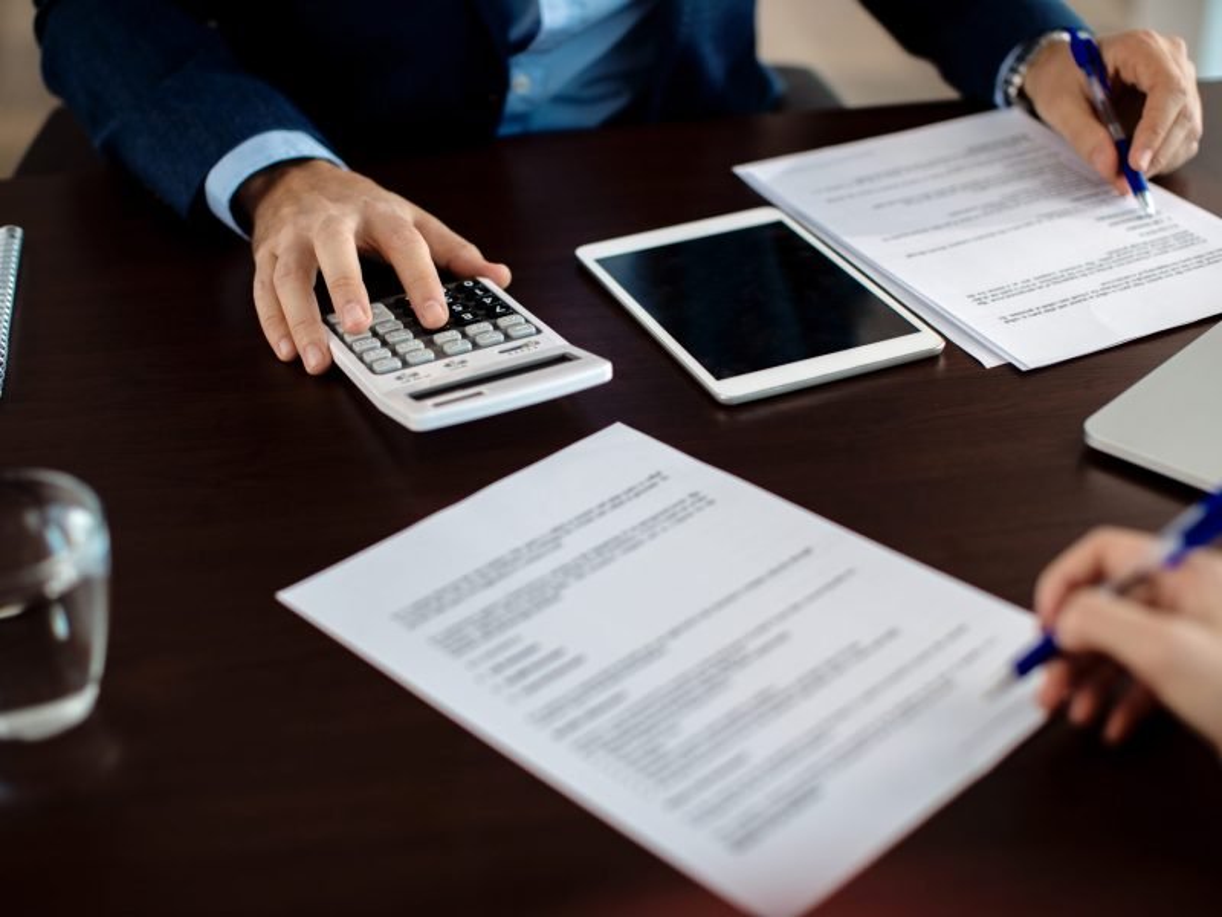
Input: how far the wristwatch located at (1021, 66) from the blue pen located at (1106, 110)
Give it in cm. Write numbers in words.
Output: Eleven centimetres.
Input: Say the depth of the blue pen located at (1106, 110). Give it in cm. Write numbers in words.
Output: One hundred thirty-six centimetres.
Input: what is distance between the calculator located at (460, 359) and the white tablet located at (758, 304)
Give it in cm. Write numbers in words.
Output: Eighteen centimetres.
